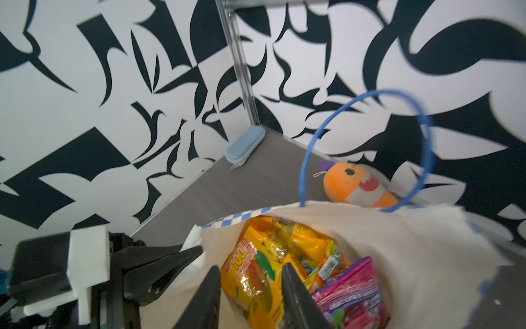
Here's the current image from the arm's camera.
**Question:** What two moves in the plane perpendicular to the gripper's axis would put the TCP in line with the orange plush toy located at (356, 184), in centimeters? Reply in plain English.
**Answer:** It's 22.1 cm right and 12.6 cm down.

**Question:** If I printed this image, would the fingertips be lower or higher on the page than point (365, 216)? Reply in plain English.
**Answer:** The fingertips are lower in the image.

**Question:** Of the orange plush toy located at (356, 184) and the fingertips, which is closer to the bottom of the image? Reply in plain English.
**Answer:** The fingertips are nearer the bottom of the image than the orange plush toy located at (356, 184).

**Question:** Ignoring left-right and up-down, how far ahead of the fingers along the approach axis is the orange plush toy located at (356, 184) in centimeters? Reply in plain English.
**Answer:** Around 28.1 cm forward.

